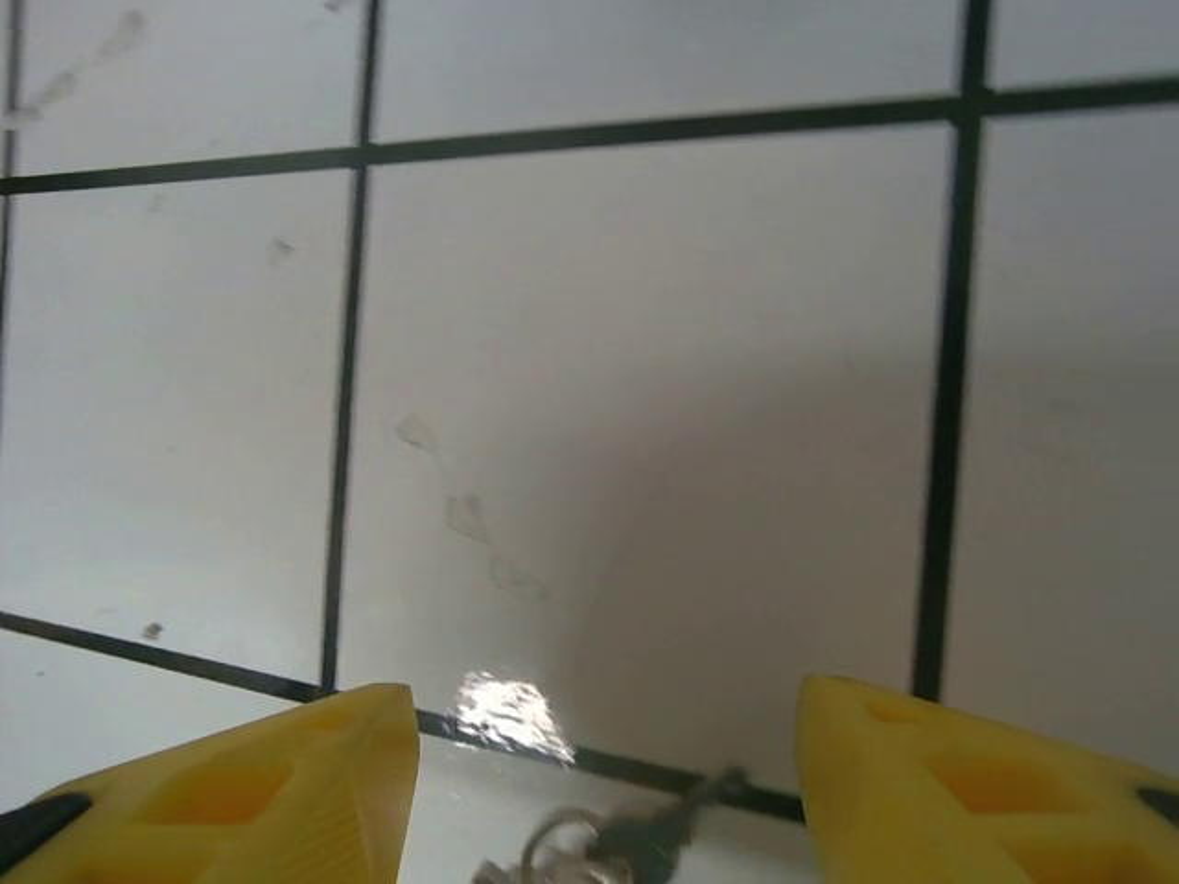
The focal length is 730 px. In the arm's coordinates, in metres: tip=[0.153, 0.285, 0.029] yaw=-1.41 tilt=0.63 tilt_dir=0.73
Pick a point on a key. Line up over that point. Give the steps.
Key: pixel (645, 846)
Spot straight below the gripper: (653, 678)
Gap right in the picture ≈ -0.002 m
Gap up in the picture ≈ -0.026 m
Picture right, in the arm's axes = (cos(yaw), sin(yaw)) = (cos(-1.41), sin(-1.41)) = (0.160, -0.987)
Picture up, in the arm's axes = (-sin(yaw), cos(yaw)) = (0.987, 0.160)
Move = gap right · picture right + gap up · picture up = -0.002 · (0.160, -0.987) + (-0.026) · (0.987, 0.160) = (-0.026, -0.002) m
Target = tip + move = (0.153, 0.285) + (-0.026, -0.002) = (0.127, 0.283) m
Length of the move = √((-0.026)² + (-0.002)²) = 0.026 m
Already lined up (within 0.02 m)? 0.026 ≥ 0.02, so no
